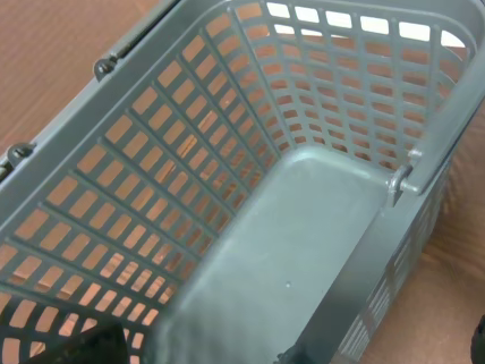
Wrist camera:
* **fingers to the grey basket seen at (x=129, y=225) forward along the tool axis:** 26 centimeters
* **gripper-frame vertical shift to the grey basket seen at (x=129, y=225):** down by 11 centimeters
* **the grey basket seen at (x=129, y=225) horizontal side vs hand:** left
